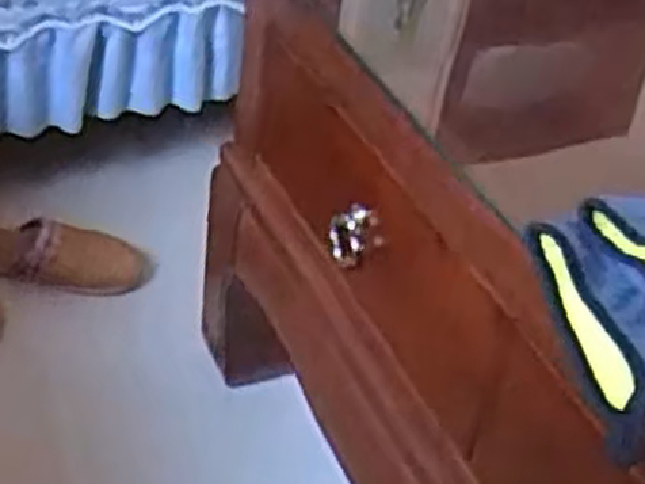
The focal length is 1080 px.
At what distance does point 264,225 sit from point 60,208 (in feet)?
1.576

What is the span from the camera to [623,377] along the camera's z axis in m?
0.546

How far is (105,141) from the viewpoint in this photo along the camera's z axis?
1458 millimetres

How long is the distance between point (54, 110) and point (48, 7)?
0.155 meters

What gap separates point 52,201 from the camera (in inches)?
56.06

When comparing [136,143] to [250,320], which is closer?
[250,320]

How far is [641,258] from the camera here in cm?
58.6

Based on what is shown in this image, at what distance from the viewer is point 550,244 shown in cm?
59.0

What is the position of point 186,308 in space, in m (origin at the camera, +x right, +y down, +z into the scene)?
(-0.178, 0.086, 1.396)

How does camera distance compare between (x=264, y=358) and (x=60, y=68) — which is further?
(x=60, y=68)

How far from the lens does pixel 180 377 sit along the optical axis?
139.0cm

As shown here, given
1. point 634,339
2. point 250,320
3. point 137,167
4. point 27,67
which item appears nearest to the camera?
point 634,339

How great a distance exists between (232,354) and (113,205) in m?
0.328

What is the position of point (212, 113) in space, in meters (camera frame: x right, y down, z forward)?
(-0.153, -0.178, 1.482)

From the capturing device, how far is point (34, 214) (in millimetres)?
1414

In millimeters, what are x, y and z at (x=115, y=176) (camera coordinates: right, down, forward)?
(-282, -89, 1452)

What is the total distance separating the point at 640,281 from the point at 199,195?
0.927 m

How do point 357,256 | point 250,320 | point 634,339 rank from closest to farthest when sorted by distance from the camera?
point 634,339
point 357,256
point 250,320

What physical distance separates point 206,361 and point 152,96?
36.3 cm

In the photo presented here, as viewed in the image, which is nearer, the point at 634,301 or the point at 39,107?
the point at 634,301

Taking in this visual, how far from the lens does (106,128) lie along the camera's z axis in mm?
1470

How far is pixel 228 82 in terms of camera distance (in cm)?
145.5
